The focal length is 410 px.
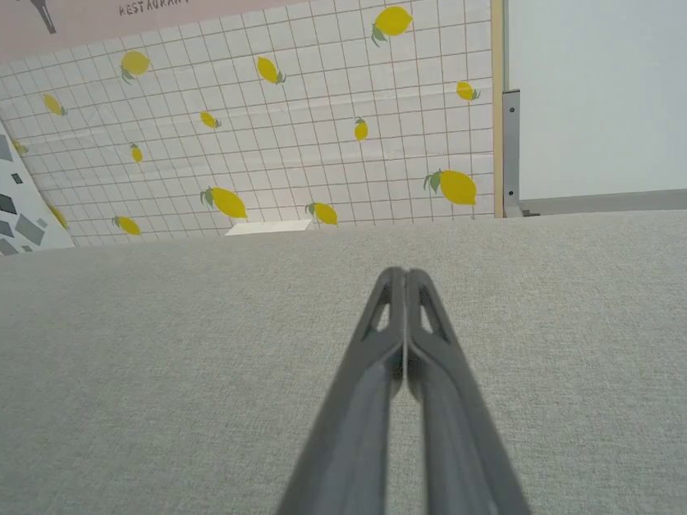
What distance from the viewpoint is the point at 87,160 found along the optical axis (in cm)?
113.0

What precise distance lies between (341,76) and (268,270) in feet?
1.923

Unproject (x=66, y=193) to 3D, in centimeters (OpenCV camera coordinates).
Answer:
(-77.5, -18.0, 121.6)

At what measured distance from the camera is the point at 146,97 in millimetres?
986

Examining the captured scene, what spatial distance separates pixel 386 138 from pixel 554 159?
45.0 cm

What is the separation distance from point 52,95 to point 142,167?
264mm

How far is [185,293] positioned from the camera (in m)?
0.401

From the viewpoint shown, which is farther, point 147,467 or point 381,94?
point 381,94

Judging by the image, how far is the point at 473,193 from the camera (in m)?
0.896

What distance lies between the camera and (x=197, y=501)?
0.223 meters

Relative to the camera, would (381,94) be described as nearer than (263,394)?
No

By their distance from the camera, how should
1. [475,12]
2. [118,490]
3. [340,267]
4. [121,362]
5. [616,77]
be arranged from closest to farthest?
[118,490], [121,362], [340,267], [475,12], [616,77]

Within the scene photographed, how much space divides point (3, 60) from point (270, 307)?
1141mm

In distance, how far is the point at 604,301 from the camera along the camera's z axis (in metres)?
0.278

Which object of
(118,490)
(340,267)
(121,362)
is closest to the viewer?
(118,490)

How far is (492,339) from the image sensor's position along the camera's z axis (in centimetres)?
26.7

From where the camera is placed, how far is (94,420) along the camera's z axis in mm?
286

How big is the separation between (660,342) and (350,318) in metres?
0.209

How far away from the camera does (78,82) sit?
1.007 m

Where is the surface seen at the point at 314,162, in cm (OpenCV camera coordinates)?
(-6.4, -22.3, 96.4)

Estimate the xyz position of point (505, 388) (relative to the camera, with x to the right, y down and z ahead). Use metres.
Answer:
(0.096, 0.077, 0.233)

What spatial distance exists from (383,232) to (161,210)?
2.951 ft

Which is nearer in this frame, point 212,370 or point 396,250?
point 212,370
